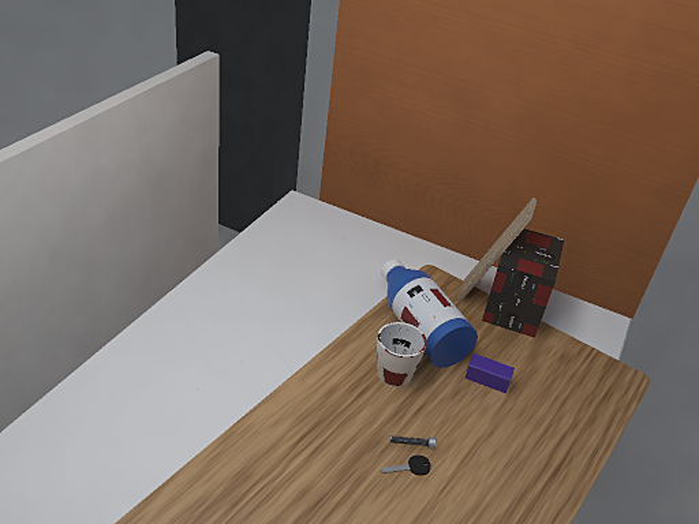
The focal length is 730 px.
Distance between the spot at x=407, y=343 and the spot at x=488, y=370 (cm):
9.6 centimetres
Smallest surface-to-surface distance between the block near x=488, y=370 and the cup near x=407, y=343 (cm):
5.8 centimetres
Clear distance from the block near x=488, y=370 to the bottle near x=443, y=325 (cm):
0.8 centimetres
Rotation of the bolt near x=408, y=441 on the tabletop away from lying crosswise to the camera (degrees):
2 degrees
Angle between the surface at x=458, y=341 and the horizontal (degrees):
90 degrees
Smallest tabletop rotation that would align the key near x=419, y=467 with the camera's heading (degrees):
63 degrees
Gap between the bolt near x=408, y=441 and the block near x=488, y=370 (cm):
10.6 centimetres
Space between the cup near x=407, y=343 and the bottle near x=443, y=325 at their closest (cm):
1.2 centimetres
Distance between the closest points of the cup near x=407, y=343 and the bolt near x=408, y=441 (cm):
7.2 centimetres
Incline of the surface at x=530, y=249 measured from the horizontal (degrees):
0 degrees
